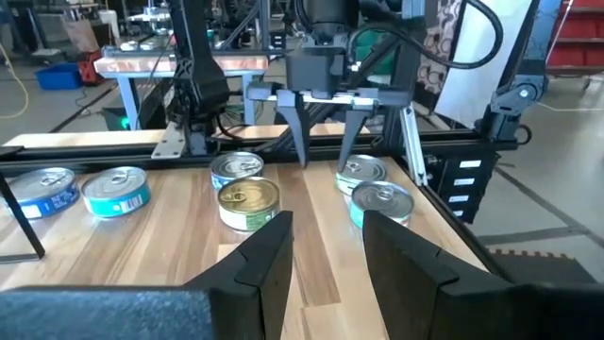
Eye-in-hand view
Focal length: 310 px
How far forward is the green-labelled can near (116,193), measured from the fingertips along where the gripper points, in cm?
Approximately 28.7 centimeters.
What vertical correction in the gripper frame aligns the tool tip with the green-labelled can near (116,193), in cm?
Down: 11.5 centimeters.
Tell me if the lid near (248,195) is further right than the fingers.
No.
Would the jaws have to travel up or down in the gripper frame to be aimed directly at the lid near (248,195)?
Down.
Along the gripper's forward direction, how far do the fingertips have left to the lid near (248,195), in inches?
Approximately 11.4 inches.
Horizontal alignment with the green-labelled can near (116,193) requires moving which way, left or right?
Left.
